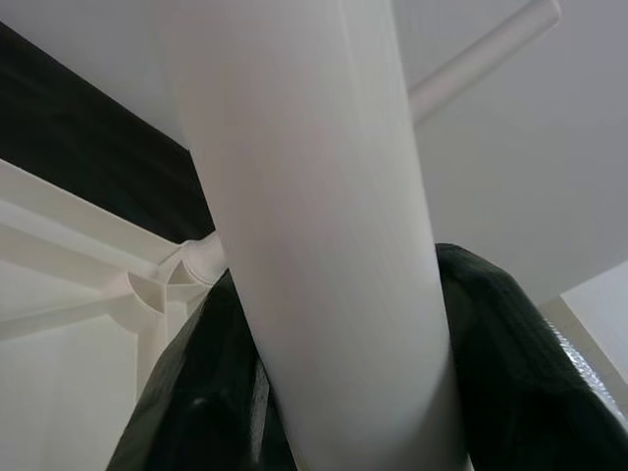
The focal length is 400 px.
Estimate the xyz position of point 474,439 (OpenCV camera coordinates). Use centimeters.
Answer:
(2.5, 3.3, 6.3)

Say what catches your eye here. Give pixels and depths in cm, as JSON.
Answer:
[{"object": "leg", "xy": [324, 246], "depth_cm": 5.8}]

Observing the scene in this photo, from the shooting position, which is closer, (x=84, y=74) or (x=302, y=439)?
(x=302, y=439)

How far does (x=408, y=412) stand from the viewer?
0.204ft

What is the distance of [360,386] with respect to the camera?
0.061 metres

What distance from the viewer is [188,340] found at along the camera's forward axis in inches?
2.44

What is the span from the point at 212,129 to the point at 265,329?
0.104ft

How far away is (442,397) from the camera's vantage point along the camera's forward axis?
0.211 feet

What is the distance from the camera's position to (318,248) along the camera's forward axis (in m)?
0.058

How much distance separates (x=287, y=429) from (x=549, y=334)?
0.146 feet

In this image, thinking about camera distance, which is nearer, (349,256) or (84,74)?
(349,256)

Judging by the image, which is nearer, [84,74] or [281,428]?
[281,428]

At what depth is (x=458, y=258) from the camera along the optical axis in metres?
0.074

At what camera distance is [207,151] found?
0.199 feet

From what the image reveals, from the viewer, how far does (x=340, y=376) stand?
0.200ft

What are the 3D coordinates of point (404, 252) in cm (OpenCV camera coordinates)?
(1.3, 0.3, 6.1)

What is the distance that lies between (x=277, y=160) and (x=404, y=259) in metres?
0.024
